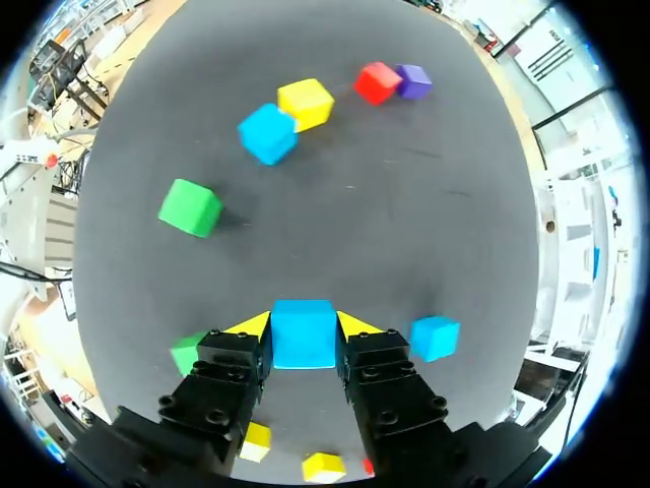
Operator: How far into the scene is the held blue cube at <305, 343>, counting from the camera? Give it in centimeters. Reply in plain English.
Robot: From where the picture was taken, the held blue cube at <305, 343> is about 9.1 centimeters away.
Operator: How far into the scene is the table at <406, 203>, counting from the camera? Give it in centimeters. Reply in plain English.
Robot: From where the picture was taken, the table at <406, 203> is about 17.1 centimeters away.
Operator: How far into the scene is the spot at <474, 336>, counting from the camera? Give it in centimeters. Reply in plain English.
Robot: From where the picture was taken, the spot at <474, 336> is about 17.2 centimeters away.
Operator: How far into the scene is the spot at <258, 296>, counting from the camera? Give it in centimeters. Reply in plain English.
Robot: From where the picture was taken, the spot at <258, 296> is about 15.0 centimeters away.
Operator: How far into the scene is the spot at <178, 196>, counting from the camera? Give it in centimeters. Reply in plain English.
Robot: From where the picture was taken, the spot at <178, 196> is about 11.9 centimeters away.
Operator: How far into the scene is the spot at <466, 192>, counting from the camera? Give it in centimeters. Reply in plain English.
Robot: From where the picture was taken, the spot at <466, 192> is about 18.3 centimeters away.
